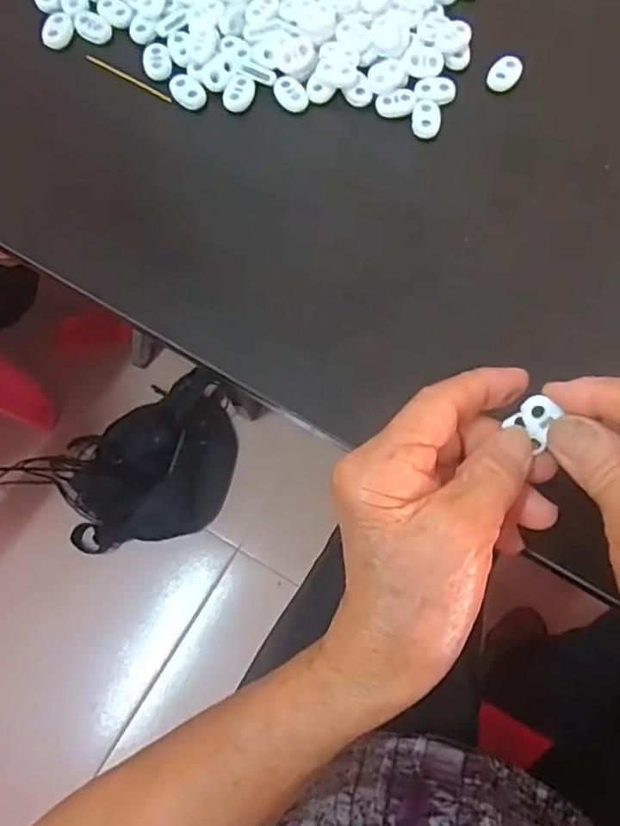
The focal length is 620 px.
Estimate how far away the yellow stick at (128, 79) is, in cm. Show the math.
Edges: (84, 56), (172, 101)
Physical size ≈ 5.5 cm
Size in the image = sqrt((172 - 84)^2 + (101 - 56)^2) = 99 px
Distance from the camera = focal length * physical size / size in the image = 620 * 5.5 / 99 = 34.4 cm
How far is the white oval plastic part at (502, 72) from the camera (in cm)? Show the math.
Edges: (504, 55), (504, 93)
Physical size ≈ 2.1 cm
Size in the image = 93 - 55 = 38 px
Distance from the camera = focal length * physical size / size in the image = 620 * 2.1 / 38 = 34.3 cm
